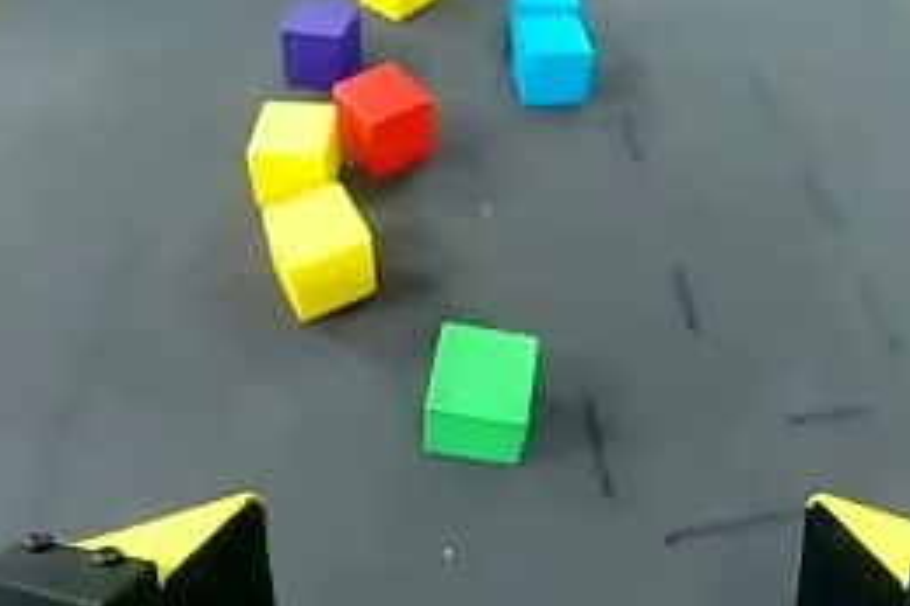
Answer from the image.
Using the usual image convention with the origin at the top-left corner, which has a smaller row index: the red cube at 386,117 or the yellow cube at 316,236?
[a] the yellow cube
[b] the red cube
[b]
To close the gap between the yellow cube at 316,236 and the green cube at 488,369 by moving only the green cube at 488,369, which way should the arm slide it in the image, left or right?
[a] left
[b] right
[a]
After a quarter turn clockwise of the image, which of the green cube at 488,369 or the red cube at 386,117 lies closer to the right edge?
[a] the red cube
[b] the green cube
[a]
